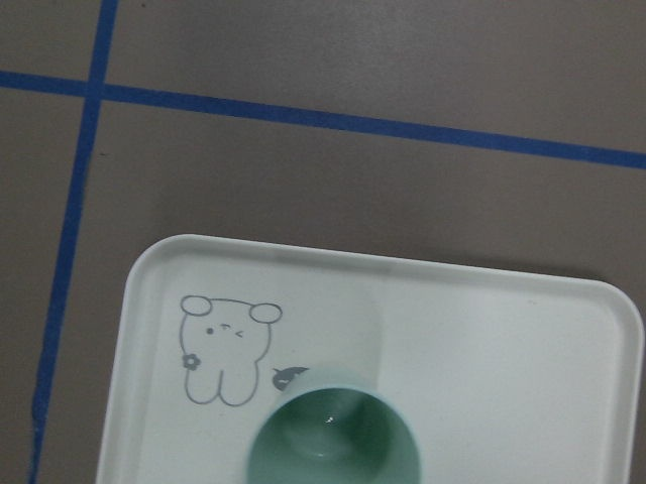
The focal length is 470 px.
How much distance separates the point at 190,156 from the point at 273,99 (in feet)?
0.202

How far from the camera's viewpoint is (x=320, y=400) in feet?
0.903

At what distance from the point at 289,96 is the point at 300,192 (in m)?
0.060

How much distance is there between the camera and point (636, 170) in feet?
0.973

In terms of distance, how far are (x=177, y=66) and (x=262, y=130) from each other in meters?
0.065

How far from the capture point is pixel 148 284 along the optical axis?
27.2 cm

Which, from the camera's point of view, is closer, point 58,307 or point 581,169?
point 58,307

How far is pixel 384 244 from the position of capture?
0.938 ft

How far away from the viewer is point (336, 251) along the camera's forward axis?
0.276m

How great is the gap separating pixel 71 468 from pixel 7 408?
0.051 meters

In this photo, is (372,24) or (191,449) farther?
(372,24)

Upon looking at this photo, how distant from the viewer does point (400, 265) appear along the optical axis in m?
0.280

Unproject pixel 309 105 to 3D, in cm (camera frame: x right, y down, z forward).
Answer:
(-0.9, -8.3, 28.7)

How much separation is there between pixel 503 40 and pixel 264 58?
15.1cm

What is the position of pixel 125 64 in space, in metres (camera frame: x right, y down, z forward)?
(-0.120, -0.107, 0.282)

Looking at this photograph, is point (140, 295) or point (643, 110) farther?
point (643, 110)

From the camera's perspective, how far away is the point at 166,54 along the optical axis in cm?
28.4

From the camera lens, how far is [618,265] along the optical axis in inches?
11.55

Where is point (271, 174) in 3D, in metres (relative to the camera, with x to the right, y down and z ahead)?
(-0.032, -0.040, 0.284)

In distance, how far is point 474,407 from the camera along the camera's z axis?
0.282m

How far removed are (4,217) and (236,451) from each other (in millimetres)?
195
